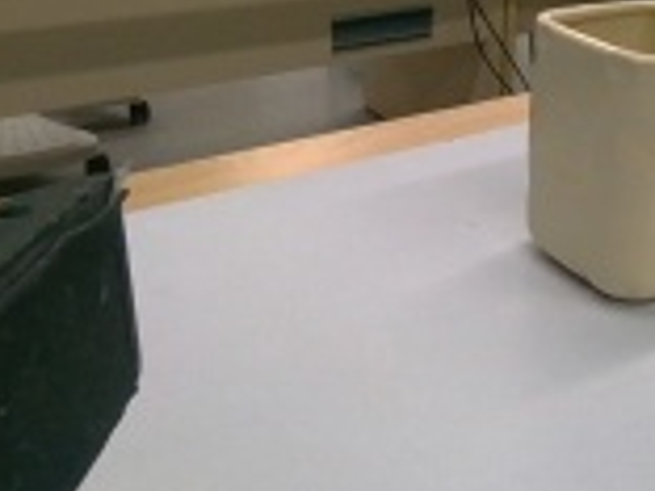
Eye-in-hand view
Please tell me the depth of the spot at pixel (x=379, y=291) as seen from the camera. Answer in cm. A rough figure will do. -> The spot at pixel (x=379, y=291) sits about 39 cm away.
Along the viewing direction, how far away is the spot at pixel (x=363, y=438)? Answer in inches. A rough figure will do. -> That's 12 in.
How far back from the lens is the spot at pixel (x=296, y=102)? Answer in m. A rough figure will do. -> About 2.35 m from the camera.
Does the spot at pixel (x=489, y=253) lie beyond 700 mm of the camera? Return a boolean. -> false
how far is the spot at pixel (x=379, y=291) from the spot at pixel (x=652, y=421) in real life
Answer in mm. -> They're about 128 mm apart.
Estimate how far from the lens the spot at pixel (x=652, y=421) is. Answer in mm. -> Looks like 302 mm.
